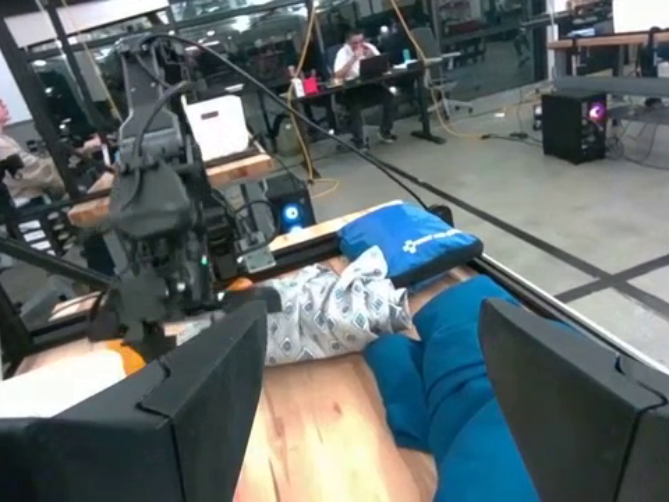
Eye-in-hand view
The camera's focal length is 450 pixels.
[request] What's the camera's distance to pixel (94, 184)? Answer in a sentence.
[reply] Pixel (94, 184) sits about 190 centimeters away.
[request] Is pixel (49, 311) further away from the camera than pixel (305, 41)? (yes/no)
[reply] no
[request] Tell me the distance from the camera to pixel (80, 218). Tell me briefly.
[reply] 171 centimeters from the camera.
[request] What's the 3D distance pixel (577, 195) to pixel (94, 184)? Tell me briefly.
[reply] About 269 centimeters apart.
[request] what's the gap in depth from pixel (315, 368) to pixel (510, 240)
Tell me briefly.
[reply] Close to 196 centimeters.
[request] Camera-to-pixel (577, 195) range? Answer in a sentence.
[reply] It's roughly 280 centimeters from the lens.
